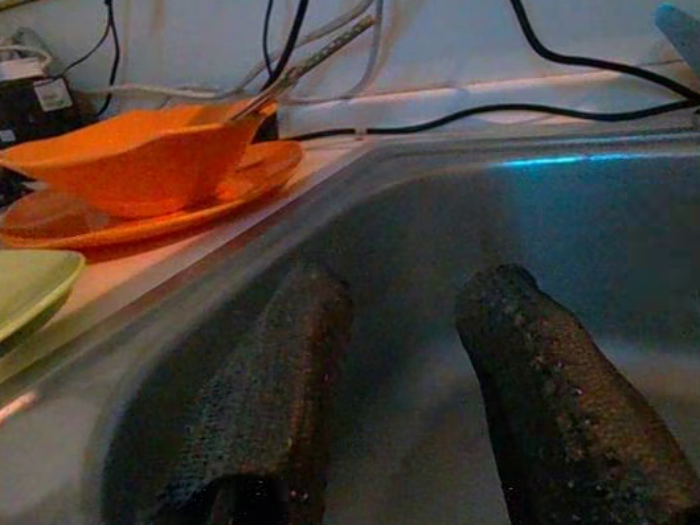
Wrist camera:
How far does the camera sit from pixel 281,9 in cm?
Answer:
Roughly 46.2 centimeters.
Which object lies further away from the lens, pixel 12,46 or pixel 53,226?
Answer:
Pixel 12,46.
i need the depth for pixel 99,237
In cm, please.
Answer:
Roughly 30.5 centimeters.
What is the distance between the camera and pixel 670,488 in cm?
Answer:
Roughly 5.4 centimeters.
